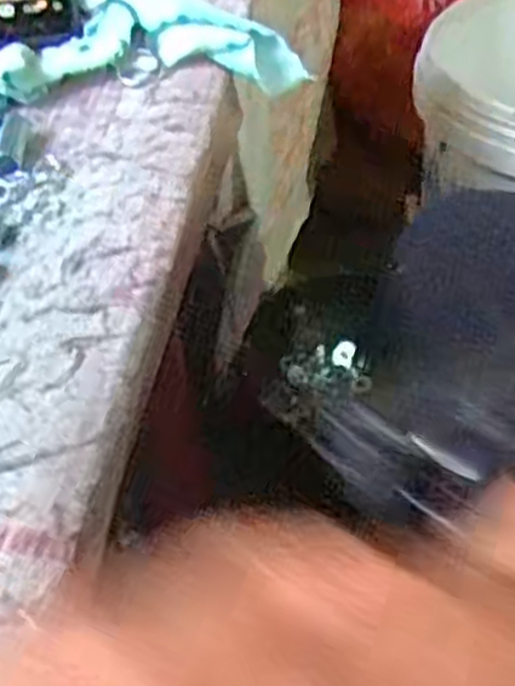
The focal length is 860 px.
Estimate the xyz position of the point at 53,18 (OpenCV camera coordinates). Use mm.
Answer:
(-112, -180, 482)

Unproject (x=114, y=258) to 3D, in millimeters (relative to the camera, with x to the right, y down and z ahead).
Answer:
(-58, -35, 362)

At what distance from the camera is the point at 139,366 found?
32.8cm

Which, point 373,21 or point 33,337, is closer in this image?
point 33,337

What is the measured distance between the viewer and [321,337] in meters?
0.88

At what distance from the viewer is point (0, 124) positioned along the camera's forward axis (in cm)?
42.6

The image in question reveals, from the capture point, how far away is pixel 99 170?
407 mm

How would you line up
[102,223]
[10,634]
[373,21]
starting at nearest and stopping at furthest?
[10,634], [102,223], [373,21]

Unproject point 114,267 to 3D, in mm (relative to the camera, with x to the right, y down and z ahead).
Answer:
(-58, -31, 357)

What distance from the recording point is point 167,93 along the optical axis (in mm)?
447

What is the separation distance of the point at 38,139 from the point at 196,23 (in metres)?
0.11

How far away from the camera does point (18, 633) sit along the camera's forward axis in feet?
0.83

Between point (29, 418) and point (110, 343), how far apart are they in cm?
4.1

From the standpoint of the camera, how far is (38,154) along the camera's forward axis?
16.65 inches

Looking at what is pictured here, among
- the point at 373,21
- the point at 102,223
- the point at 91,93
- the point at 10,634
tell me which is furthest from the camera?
the point at 373,21

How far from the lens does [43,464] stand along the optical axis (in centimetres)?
29.4

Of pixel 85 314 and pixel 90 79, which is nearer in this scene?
pixel 85 314

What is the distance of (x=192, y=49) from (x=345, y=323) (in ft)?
1.45

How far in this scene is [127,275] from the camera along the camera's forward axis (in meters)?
0.35

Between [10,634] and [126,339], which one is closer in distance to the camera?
[10,634]

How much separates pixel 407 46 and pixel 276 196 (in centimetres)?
32.8

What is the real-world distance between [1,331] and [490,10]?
676mm

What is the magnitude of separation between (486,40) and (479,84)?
5.8cm
